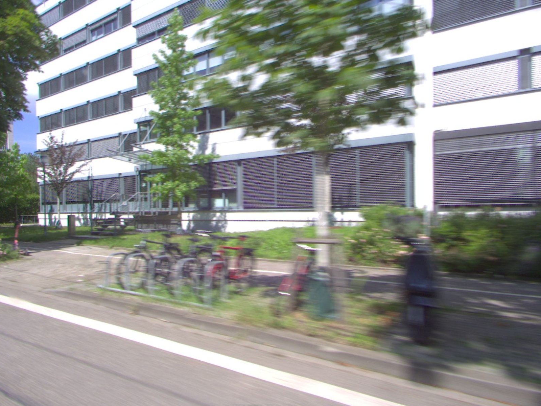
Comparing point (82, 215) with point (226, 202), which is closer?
point (226, 202)

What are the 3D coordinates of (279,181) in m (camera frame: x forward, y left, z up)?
(16.77, -0.43, 1.04)

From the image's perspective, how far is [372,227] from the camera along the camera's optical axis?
9132 mm

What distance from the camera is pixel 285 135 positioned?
505 cm

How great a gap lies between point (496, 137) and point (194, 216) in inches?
583

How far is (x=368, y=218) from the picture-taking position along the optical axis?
10.6 m

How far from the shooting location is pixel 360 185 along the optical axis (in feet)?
48.1

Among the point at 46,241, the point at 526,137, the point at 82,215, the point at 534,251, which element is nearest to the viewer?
the point at 534,251

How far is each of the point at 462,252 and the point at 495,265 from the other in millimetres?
676

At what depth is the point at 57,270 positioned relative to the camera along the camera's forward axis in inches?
327

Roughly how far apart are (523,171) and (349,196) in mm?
6478

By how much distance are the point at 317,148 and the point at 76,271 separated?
7152mm

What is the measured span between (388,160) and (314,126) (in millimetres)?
10342

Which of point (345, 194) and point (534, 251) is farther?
point (345, 194)

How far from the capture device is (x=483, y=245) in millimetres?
7421

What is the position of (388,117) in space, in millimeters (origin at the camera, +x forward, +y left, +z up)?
(4774, -1642, 1150)

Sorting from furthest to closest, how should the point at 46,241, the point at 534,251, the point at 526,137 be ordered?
the point at 46,241
the point at 526,137
the point at 534,251

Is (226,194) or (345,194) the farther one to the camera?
(226,194)

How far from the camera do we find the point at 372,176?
14735mm

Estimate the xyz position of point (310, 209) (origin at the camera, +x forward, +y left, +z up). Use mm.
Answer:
(15655, -1864, -277)

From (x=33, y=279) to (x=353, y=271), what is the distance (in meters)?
7.38

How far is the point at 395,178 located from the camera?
14.0 meters

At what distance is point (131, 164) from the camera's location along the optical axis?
2442 centimetres
